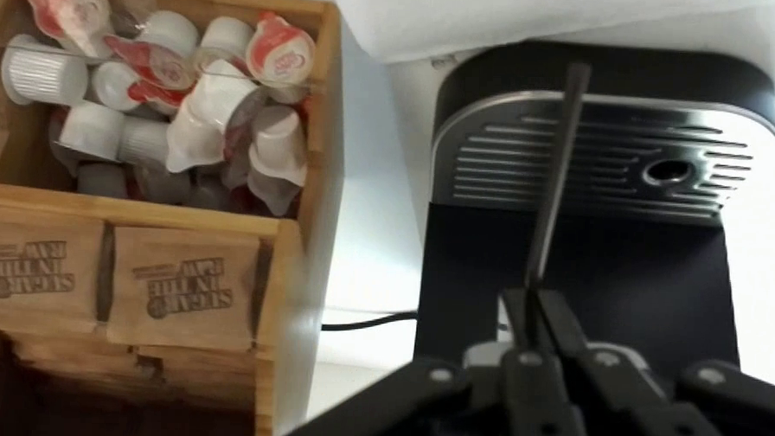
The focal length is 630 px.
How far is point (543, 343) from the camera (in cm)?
13.9
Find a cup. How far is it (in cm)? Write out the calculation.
Pixel: (42, 70)
Opposite edges: (32, 102), (54, 48)
Apparent size = √((54 − 32)² + (102 − 48)²) = 58 px
Actual size ≈ 3.0 cm
Depth = focal length × actual size ÷ apparent size = 630 × 3.0 ÷ 58 = 32.6 cm
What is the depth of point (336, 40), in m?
0.326
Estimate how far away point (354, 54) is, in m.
0.364
